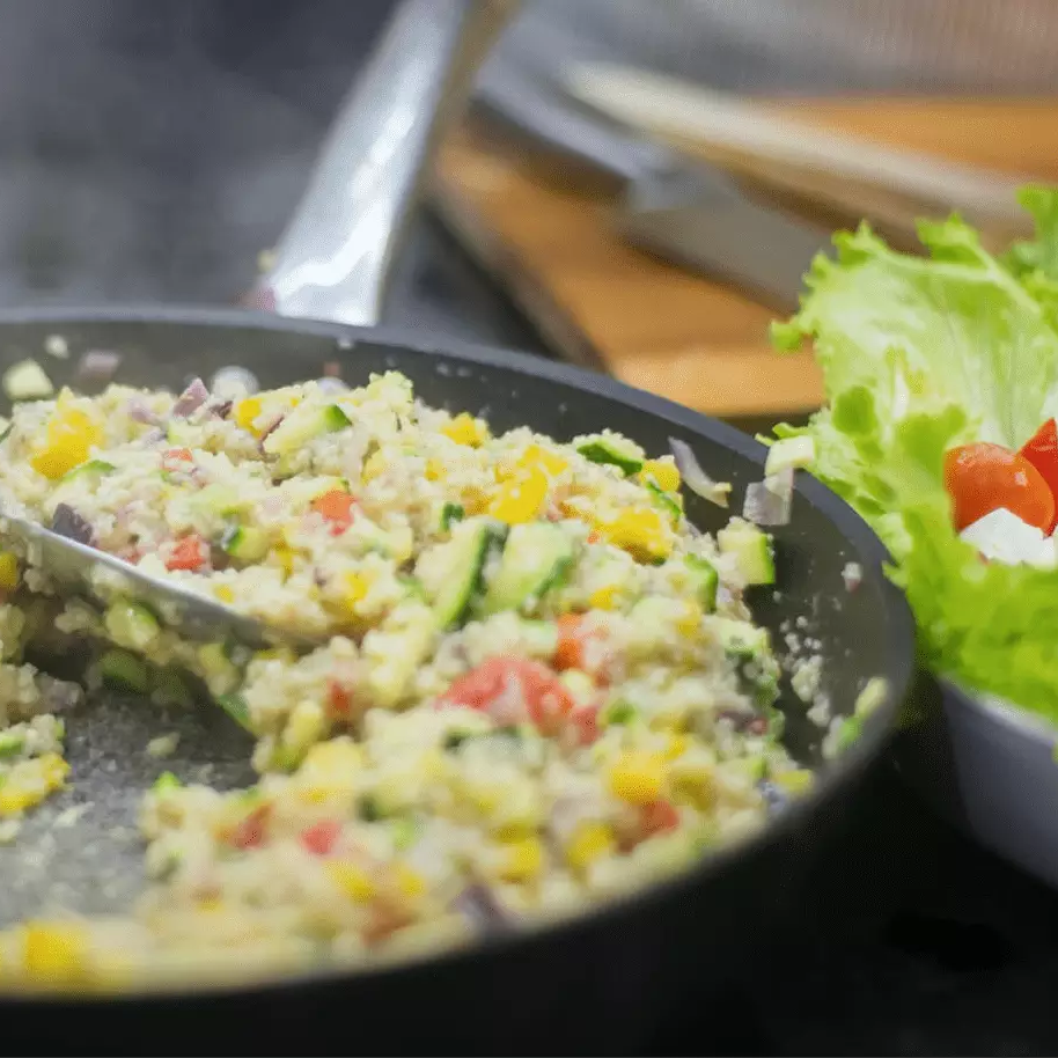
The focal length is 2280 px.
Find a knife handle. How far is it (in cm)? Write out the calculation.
Location: (563, 124)
Edges: (483, 81), (665, 168)
Size in the image = √((665 - 483)² + (168 - 81)²) = 202 px
Physical size ≈ 6.1 cm
Distance from the camera = focal length · physical size / size in the image = 2280 · 6.1 / 202 = 68.9 cm
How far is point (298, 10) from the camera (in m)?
0.862
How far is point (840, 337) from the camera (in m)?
0.462
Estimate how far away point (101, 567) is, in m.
0.386
